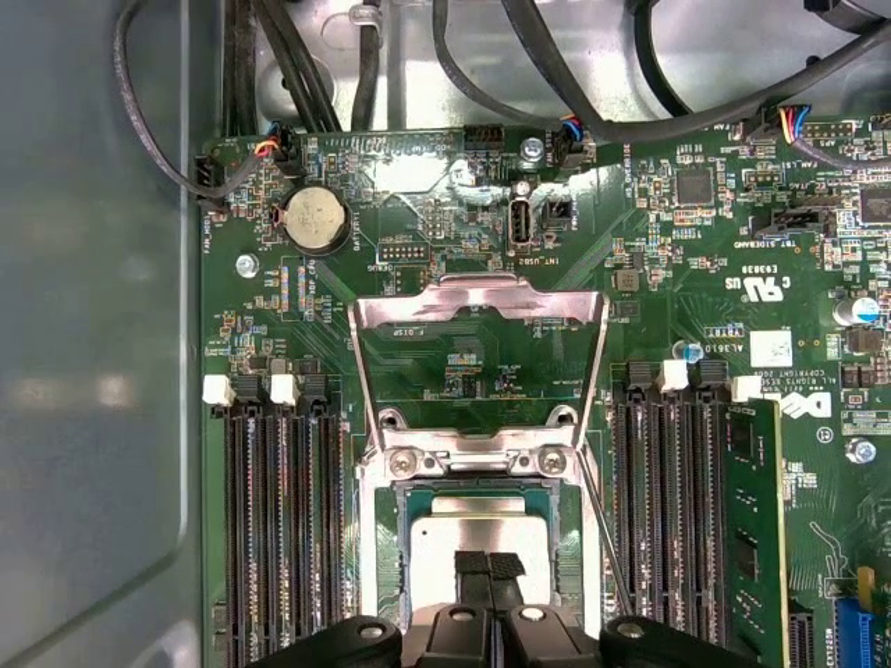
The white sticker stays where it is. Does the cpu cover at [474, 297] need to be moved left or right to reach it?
right

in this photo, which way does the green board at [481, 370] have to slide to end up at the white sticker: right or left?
right

